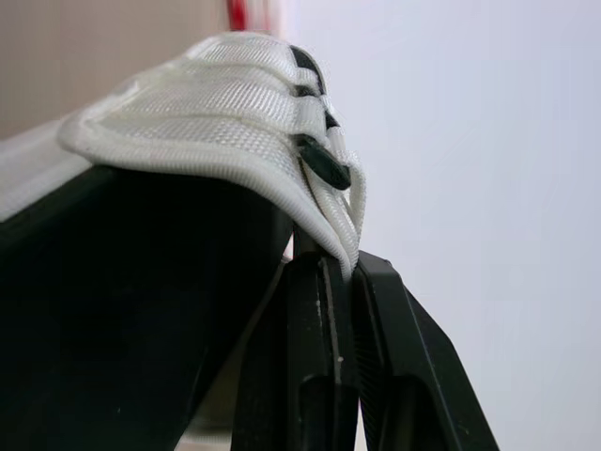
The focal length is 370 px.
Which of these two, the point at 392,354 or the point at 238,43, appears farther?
the point at 238,43

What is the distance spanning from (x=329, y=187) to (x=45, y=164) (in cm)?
5.1

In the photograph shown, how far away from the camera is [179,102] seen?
7.7 centimetres

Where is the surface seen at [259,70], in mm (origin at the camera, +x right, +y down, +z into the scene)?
(-12, -43, 100)

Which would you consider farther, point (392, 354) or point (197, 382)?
point (197, 382)

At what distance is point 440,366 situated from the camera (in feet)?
0.200

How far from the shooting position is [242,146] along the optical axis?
0.215 feet

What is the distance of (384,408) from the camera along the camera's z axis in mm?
61

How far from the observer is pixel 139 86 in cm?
8.3

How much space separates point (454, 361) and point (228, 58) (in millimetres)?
94

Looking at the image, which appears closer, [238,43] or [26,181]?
[26,181]

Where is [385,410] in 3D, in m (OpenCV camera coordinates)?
(0.014, 0.030, 0.061)

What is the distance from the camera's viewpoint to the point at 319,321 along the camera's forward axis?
0.204ft

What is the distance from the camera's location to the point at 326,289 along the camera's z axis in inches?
2.65

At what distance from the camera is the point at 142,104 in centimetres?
7.7

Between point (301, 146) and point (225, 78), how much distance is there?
0.106 feet

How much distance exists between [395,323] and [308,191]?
2.9 centimetres

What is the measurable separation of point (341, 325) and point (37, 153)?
6.1 centimetres

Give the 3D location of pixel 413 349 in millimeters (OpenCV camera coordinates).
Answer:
(19, 20, 61)

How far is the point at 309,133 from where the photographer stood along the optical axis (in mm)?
76

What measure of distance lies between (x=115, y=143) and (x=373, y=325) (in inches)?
2.20
